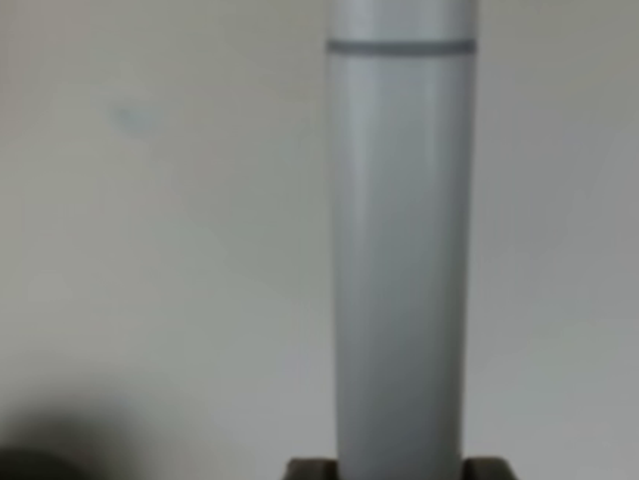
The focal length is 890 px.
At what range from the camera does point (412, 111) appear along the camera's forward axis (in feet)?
0.28

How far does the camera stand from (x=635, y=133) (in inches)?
8.70

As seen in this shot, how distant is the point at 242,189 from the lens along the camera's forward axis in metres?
0.23

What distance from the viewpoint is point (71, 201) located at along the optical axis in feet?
0.78

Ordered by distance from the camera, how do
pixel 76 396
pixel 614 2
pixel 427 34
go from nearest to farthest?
1. pixel 427 34
2. pixel 614 2
3. pixel 76 396

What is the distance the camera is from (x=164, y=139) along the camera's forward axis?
0.758ft

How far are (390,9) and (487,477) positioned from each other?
0.05 m

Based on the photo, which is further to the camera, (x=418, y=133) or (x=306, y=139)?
(x=306, y=139)

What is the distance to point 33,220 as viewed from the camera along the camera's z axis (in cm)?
23.8

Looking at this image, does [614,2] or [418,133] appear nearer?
[418,133]

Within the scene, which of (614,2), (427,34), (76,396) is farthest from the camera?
(76,396)

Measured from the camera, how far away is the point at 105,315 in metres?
0.24

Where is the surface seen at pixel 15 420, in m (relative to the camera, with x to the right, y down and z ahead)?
(-0.084, 0.050, 0.251)

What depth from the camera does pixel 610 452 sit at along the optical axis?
239mm

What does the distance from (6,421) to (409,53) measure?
20.3 centimetres

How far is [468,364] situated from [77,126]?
119mm

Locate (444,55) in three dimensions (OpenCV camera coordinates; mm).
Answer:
(12, -18, 86)

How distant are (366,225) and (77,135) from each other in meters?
0.16

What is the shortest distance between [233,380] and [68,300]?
4.9cm

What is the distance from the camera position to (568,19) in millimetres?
216

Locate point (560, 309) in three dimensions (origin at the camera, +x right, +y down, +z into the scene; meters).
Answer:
(0.064, 0.018, 0.232)

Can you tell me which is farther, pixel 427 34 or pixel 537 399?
pixel 537 399
